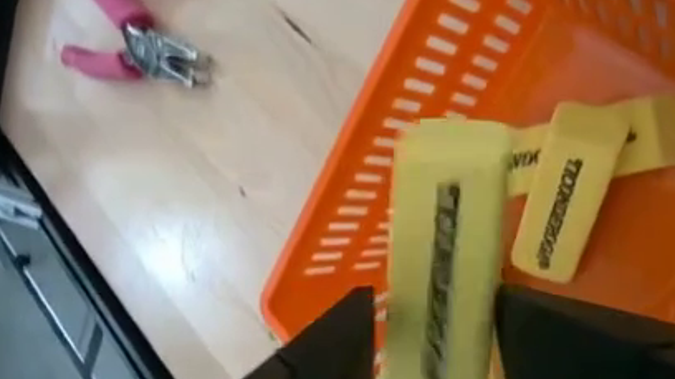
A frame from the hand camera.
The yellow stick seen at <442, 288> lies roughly 0.8 cm from the fingertips.
